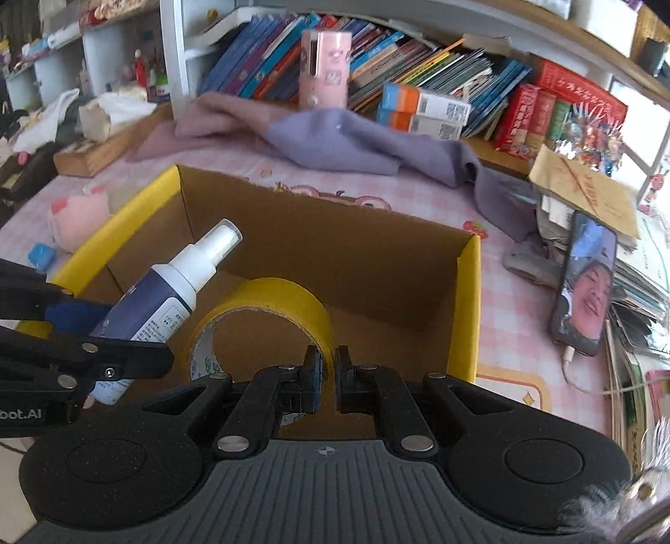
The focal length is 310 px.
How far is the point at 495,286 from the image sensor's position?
1.047ft

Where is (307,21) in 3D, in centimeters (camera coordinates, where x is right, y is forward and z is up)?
(-3.0, 43.2, 47.4)

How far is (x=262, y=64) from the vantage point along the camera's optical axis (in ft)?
1.691

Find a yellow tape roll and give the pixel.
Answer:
(268, 310)

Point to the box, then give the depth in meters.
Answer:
(467, 310), 0.155 meters

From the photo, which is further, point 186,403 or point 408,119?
point 408,119

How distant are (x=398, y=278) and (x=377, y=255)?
0.025 metres

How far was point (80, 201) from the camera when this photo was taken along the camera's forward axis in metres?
0.281

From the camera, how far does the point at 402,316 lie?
0.261 m

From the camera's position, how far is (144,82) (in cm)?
53.7

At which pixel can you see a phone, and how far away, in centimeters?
[586, 289], 25.7 centimeters

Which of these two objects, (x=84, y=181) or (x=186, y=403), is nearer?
(x=186, y=403)

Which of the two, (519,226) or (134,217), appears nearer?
(134,217)

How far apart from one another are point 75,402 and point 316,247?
19.6 centimetres

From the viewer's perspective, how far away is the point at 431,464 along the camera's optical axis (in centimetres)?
4.8

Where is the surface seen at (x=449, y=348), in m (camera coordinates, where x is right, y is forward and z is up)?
(0.070, 0.162, -0.039)

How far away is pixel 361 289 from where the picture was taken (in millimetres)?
255

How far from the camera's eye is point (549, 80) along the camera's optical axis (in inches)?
14.61

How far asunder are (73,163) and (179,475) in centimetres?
65.9

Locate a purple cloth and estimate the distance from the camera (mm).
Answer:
[356, 147], 435 mm

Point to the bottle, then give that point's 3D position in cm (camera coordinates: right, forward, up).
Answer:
(168, 293), at (-7.6, 14.0, -0.7)

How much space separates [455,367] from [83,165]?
0.643 m
